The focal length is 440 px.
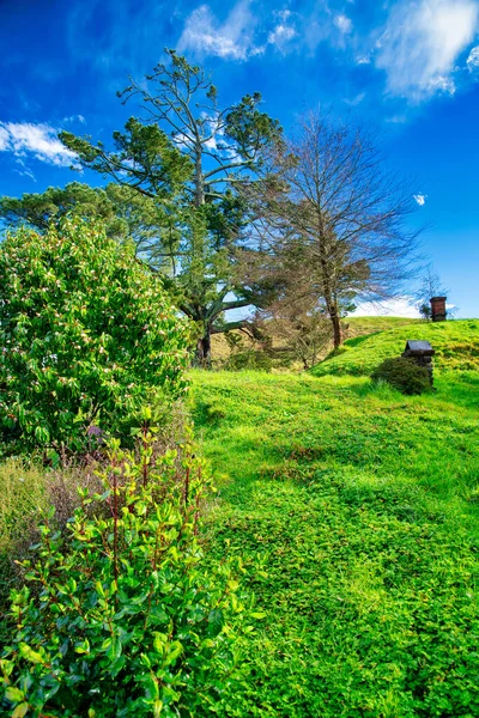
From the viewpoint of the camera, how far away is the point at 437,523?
4562mm

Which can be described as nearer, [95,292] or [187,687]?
[187,687]

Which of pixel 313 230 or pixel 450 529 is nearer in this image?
pixel 450 529

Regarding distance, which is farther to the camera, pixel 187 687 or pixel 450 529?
pixel 450 529

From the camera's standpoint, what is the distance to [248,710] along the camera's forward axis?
2.65m

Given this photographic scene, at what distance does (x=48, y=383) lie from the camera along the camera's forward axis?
18.6 feet

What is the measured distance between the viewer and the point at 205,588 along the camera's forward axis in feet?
7.56

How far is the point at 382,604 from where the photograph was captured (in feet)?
11.2

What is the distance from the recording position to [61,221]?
23.4 feet

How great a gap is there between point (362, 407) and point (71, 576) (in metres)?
7.06

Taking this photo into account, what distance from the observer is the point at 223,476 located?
6008 millimetres

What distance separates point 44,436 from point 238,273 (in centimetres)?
1524

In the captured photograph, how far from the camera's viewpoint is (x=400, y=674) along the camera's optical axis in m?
2.82

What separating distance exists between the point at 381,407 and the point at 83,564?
6990 millimetres

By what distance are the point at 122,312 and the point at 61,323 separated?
0.95 metres

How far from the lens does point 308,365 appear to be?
22.5m

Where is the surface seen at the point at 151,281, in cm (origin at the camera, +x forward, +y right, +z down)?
(714, -142, -125)

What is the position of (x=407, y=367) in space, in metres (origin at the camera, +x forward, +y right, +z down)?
(10.52, 4.01, 0.21)

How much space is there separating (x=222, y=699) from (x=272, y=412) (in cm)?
639

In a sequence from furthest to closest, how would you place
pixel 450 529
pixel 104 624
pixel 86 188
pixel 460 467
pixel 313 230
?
pixel 86 188 → pixel 313 230 → pixel 460 467 → pixel 450 529 → pixel 104 624

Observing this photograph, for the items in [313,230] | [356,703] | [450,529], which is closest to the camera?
[356,703]

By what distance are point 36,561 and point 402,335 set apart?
606 inches

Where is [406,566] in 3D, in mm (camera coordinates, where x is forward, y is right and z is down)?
(3869, 1463, 1820)
